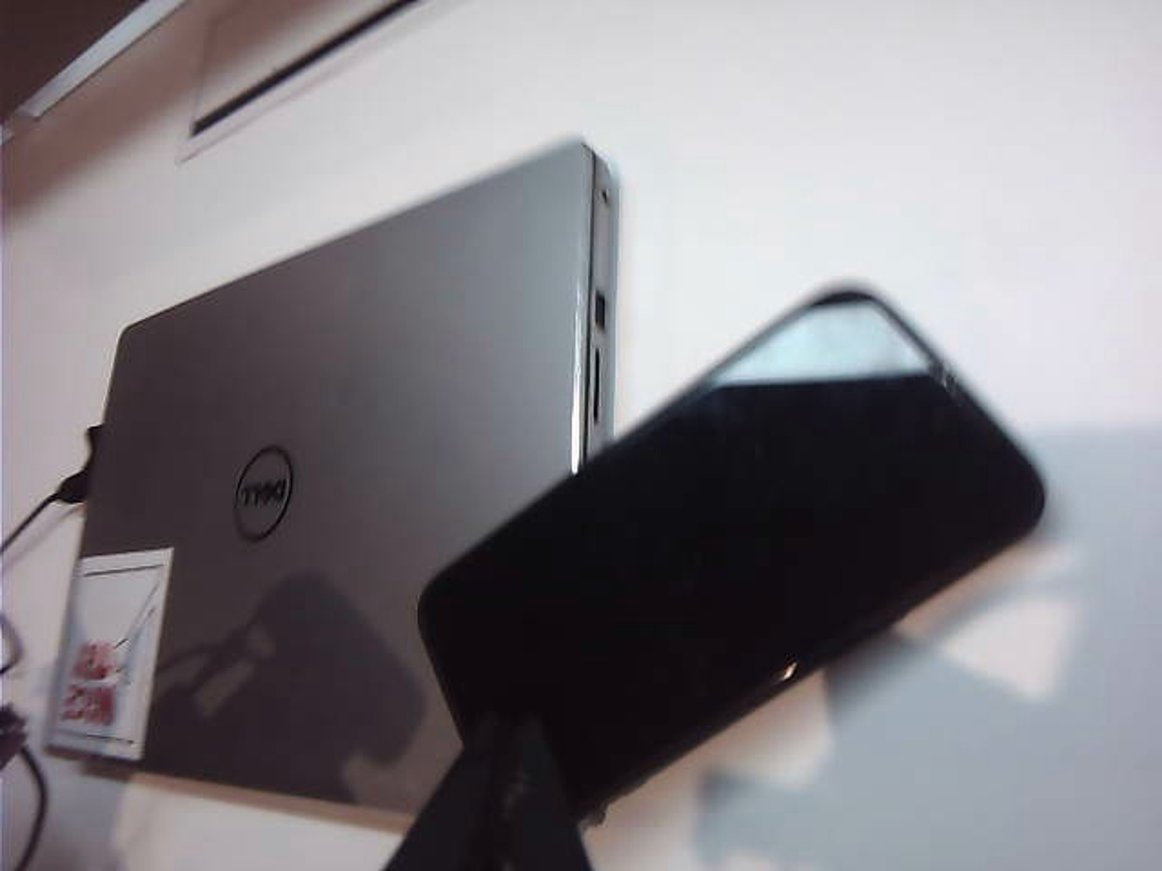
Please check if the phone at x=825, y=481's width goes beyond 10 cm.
no
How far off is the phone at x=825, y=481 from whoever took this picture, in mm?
203 mm
